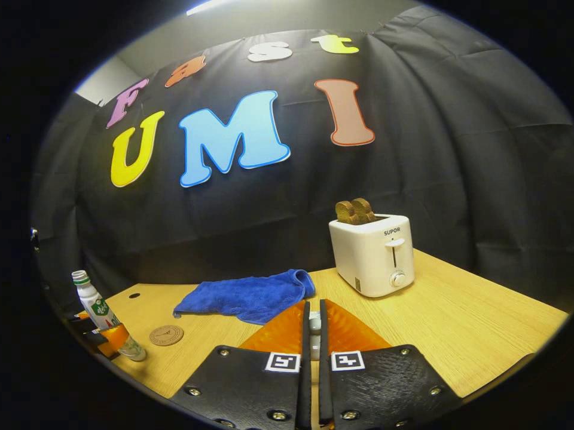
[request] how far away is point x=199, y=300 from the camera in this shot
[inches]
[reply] about 15.1 inches
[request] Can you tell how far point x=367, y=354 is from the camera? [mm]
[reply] about 57 millimetres
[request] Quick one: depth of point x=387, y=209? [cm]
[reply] about 54.5 centimetres
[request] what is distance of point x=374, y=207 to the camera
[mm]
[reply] about 545 millimetres
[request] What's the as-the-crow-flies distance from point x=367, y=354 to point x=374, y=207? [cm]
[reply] about 55.1 centimetres
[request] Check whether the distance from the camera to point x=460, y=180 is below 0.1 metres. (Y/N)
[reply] N
